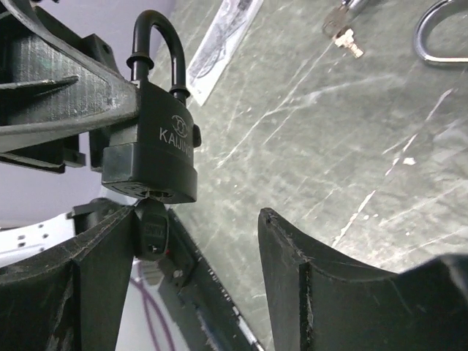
Q: Distance the end effector must still advance to draw even with the padlock near (151, 161)?
A: Approx. 0.9 cm.
Q: is the black-headed key near (151, 230) more right than the gripper fingers
A: no
Q: Left or right: which way must the jaws travel to line up with the padlock near (151, 161)?
A: Easy: left.
